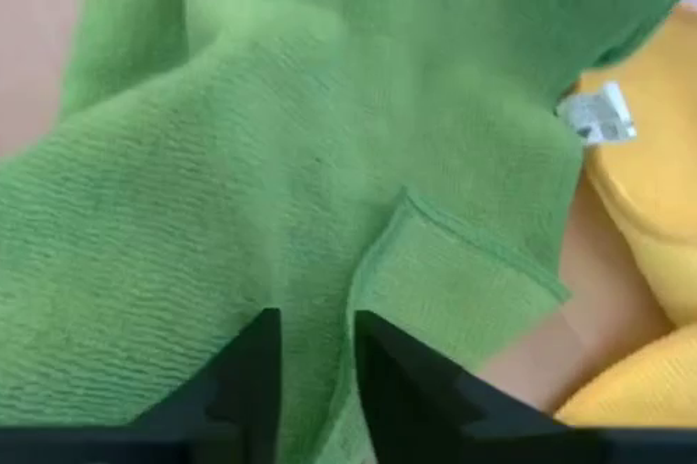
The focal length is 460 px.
Prompt: In tool terms, how much left/right and up/down until the tool tip points at the cloth at 662,175? Roughly is fine. Say it as you would aloud.
Response: right twelve centimetres, up three centimetres

Prompt: how far are the fingertips from the green fabric at 307,154? Roughly is fine. Say it as you would aloud.
Response: five centimetres

Prompt: Along the gripper frame's vertical axis, how far is the white care tag at 596,113 from where the gripper points? Roughly is fine. Say it as you would aloud.
Response: up five centimetres

Prompt: Relative to where the hand is now, is the white care tag at 596,113 left or right?
Response: right

Prompt: What distance along the pointing axis separates the jaws from the cloth at 662,175? Roughly is fine. Say it as you would aloud.
Response: six centimetres

